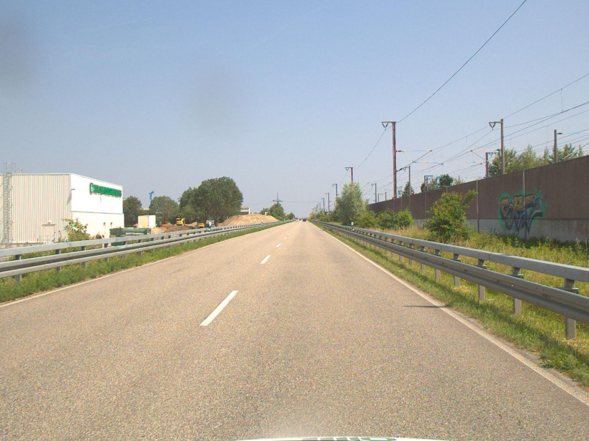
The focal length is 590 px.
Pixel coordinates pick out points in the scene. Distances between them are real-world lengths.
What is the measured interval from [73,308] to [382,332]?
18.4 feet

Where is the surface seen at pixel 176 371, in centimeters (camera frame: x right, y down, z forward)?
(-118, 145, 602)

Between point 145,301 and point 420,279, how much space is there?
670 cm

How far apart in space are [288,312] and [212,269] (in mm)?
8688

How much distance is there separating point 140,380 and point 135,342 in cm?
193

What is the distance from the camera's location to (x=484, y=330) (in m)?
8.19

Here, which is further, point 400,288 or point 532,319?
point 400,288

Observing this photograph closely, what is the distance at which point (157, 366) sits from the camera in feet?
20.5

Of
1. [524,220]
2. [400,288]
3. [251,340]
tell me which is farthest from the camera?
[524,220]

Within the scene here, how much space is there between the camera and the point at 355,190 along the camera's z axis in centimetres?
7565

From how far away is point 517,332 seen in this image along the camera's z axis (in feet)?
25.1

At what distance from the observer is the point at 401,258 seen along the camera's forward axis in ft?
71.5

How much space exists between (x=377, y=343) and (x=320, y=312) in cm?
250

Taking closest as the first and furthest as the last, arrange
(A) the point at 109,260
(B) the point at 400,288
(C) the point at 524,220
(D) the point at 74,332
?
1. (D) the point at 74,332
2. (B) the point at 400,288
3. (A) the point at 109,260
4. (C) the point at 524,220

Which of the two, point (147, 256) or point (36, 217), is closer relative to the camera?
point (147, 256)

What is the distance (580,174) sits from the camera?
2183cm

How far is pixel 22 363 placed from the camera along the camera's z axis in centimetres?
648

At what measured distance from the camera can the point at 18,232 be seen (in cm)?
6771

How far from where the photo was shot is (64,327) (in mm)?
8535

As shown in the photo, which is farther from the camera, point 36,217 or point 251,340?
point 36,217

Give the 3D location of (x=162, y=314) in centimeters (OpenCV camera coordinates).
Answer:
(-214, 145, 977)

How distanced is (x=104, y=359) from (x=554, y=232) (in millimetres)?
21881

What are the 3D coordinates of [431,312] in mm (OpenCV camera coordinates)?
(2293, 1463, 9866)
